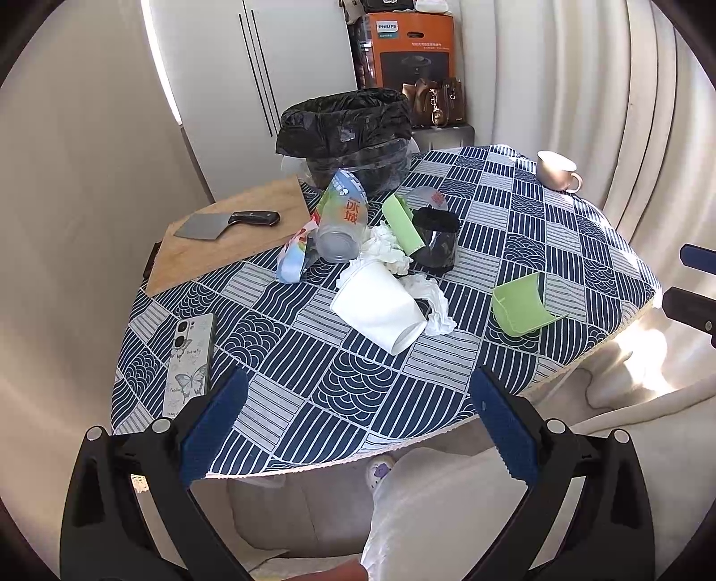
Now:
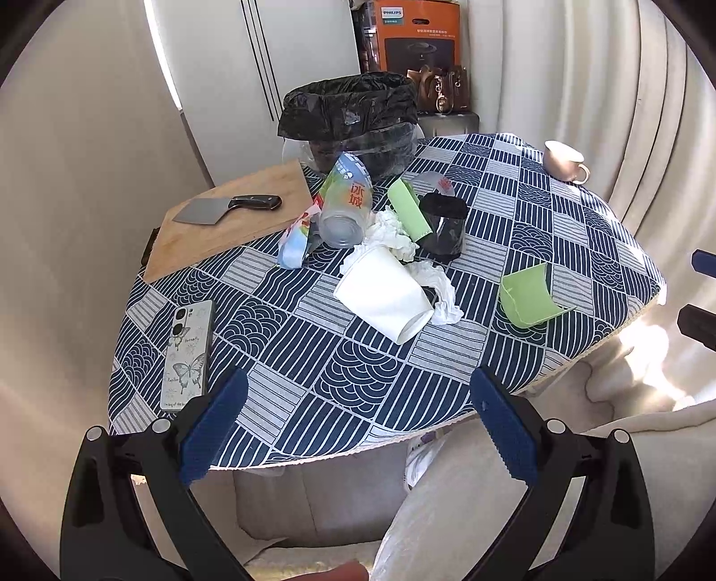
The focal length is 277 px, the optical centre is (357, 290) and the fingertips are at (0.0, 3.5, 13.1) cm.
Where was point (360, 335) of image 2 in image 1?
[356, 346]
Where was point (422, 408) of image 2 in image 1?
[416, 416]
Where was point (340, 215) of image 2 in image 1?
[336, 231]
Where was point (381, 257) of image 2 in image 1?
[376, 271]
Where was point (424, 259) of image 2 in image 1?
[418, 273]
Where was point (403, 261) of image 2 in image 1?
[397, 274]
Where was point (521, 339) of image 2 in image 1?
[513, 347]
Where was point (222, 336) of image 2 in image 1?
[223, 348]
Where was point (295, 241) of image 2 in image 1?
[293, 256]
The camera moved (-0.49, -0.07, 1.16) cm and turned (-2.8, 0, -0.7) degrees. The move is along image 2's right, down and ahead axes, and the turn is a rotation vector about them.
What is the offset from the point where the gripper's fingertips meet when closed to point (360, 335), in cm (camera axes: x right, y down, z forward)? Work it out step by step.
Match in image 1: (356, 346)
Lens distortion: small
Without the rotation = (356, 346) rotated by (2.8, 0, 0.7) degrees = (355, 332)
Parallax in x = 355 - 360 = -5 px, too small to triangulate
Depth by eye ≈ 30.4 cm
Right of the camera = (x - centre x) × depth / focal length = (360 - 357) × 30.4 / 277 = 0.3 cm
Down from the camera = (y - centre y) × depth / focal length = (335 - 290) × 30.4 / 277 = 4.9 cm
From the fingertips = (right, down, depth) - fingertips = (0.3, 4.9, 30.4) - (0.0, 3.5, 13.1) = (0.3, 1.4, 17.3) cm
Would the fingertips close on that exact spot? no
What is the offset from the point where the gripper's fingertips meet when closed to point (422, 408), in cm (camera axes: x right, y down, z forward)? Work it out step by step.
Match in image 1: (416, 416)
Lens distortion: small
Without the rotation = (416, 416) rotated by (2.8, 0, 0.7) degrees = (413, 401)
Parallax in x = 413 - 422 = -9 px, too small to triangulate
Depth by eye ≈ 24.5 cm
Right of the camera ≈ 6.3 cm
Down from the camera ≈ 11.4 cm
From the fingertips = (right, down, depth) - fingertips = (6.3, 11.4, 24.5) - (0.0, 3.5, 13.1) = (6.3, 7.9, 11.4) cm
Would the fingertips close on that exact spot? no
